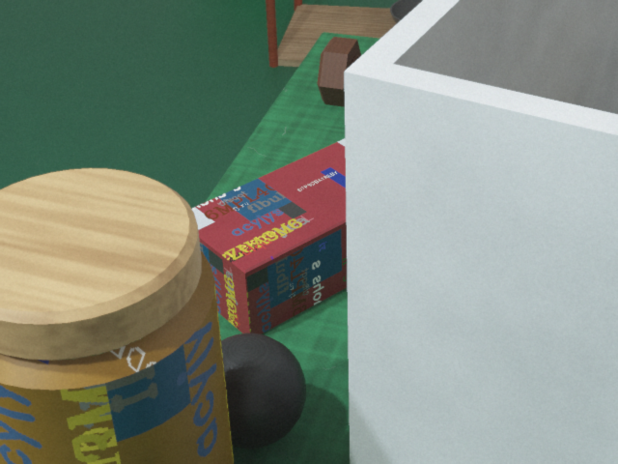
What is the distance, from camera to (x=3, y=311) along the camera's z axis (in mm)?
253

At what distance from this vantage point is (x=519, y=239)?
0.25m

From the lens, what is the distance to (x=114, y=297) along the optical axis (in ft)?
0.84

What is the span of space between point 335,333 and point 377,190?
17.7cm

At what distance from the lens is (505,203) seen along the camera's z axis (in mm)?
248

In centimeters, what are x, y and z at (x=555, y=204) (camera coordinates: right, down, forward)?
(5.4, -0.6, 24.1)

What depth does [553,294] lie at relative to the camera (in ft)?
0.84

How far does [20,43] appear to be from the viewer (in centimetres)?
202.5

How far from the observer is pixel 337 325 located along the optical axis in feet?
1.44

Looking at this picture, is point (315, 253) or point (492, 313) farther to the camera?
point (315, 253)

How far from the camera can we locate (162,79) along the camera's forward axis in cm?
189.3

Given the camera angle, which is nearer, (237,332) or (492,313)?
(492,313)

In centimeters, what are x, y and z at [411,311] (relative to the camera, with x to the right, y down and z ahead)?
(2.6, 2.0, 28.1)

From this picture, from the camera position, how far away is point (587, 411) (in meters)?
0.27

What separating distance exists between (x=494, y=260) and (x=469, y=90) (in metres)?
0.04

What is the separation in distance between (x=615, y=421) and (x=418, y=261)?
0.202 ft

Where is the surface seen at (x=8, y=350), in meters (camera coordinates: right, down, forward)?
(-0.071, 0.028, 0.258)

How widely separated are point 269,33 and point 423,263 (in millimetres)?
1650

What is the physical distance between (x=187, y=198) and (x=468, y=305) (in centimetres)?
134.2

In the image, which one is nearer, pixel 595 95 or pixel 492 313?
pixel 492 313

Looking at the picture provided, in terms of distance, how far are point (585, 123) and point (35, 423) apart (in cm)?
14.8
